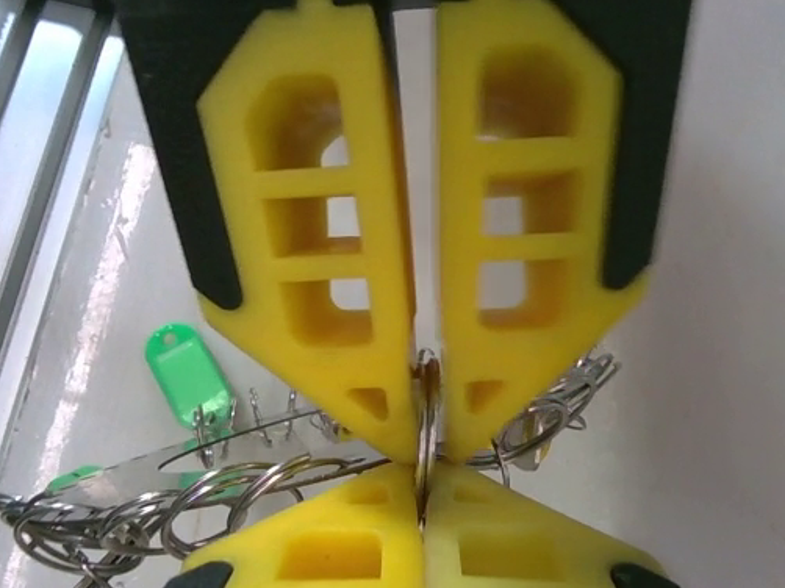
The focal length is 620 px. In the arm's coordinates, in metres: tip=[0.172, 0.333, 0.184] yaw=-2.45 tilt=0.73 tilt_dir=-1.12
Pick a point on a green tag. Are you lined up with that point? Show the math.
Green tag: at (182, 362)
Spot straight below the gripper: (332, 449)
Gap right in the image ≈ -0.062 m
Gap up in the image ≈ 0.033 m
Image right, in the arm's axes = (cos(yaw), sin(yaw)) = (cos(-2.45), sin(-2.45)) = (-0.770, -0.638)
Image up, in the arm's axes = (-sin(yaw), cos(yaw)) = (0.638, -0.770)
Move = gap right × image right + gap up × image up = -0.062 × (-0.770, -0.638) + 0.033 × (0.638, -0.770) = (0.069, 0.014) m
Target = tip + move = (0.172, 0.333) + (0.069, 0.014) = (0.241, 0.347) m
Distance to move = √(0.069² + 0.014²) = 0.070 m
Lined up (within 0.02 m)? 0.070 ≥ 0.02, so no
